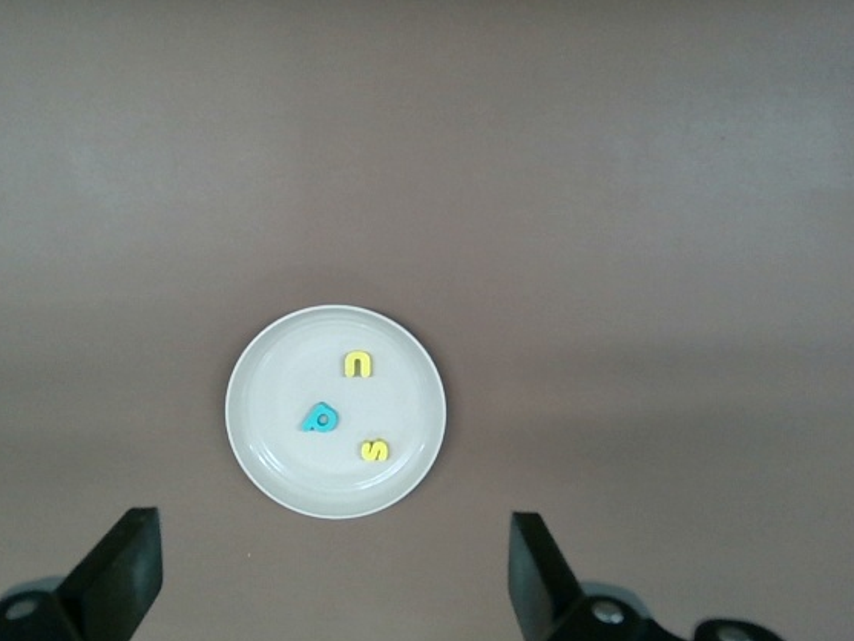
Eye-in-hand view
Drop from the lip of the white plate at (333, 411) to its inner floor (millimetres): 16mm
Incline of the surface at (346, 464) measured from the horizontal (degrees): 2°
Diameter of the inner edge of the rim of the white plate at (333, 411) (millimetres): 187mm
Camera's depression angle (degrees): 82°
